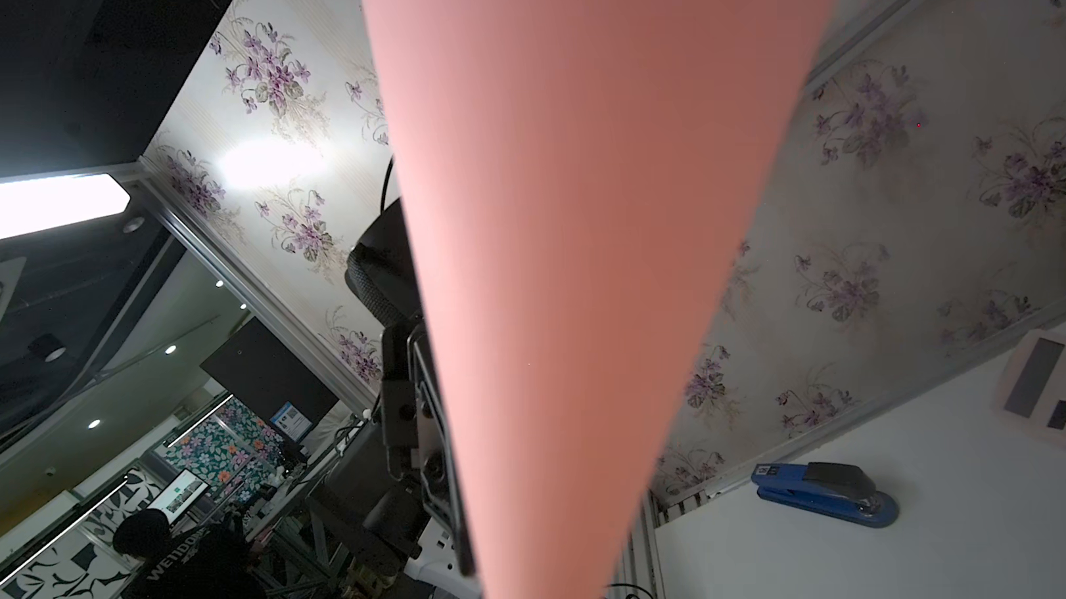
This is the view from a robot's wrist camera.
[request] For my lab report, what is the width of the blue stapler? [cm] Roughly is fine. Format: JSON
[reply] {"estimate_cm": 6}
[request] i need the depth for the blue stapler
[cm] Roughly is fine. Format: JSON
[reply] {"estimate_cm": 51}
